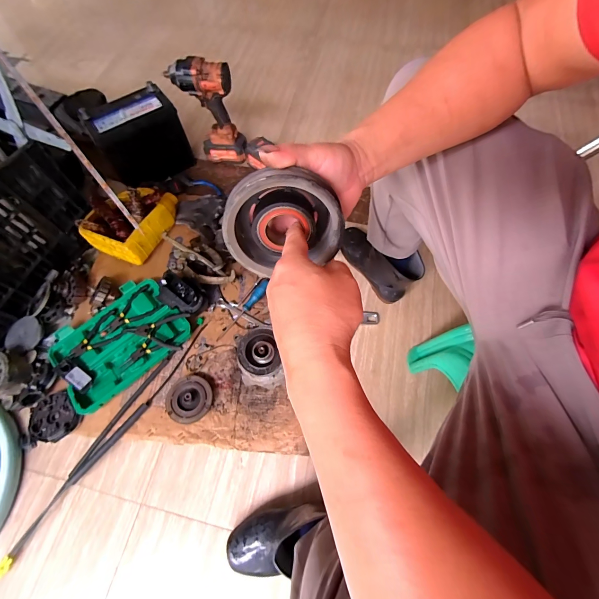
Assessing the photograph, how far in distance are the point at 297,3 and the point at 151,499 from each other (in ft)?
6.812

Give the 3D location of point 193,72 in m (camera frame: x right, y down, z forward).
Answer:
(-0.272, -0.584, 0.766)

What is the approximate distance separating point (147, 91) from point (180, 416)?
0.897m

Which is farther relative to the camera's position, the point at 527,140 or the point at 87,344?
the point at 87,344

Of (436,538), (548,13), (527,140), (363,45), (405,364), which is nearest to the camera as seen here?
(436,538)

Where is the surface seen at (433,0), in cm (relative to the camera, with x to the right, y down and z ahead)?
(69.9, -156.2, 155.5)

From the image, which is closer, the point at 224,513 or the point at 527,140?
the point at 527,140

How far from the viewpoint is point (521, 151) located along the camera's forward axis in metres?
0.361

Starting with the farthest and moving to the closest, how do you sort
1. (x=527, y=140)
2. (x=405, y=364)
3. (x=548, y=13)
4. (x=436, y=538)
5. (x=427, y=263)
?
(x=427, y=263)
(x=405, y=364)
(x=527, y=140)
(x=548, y=13)
(x=436, y=538)

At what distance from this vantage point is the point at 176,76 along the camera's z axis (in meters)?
0.787

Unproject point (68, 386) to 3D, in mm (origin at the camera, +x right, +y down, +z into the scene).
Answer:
(-541, 204, 698)

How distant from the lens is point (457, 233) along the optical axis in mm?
396

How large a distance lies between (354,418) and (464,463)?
179 millimetres

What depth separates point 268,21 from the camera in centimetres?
138.7

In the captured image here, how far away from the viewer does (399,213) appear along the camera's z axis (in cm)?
52.5

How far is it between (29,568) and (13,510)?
0.119 metres

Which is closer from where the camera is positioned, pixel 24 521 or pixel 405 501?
pixel 405 501

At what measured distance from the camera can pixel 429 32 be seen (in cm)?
137.6

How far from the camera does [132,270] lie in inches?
32.58

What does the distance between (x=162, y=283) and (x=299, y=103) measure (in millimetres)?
905

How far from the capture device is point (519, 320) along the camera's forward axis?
0.347 meters

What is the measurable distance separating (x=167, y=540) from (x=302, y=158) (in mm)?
780

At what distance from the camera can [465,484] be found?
25.4cm
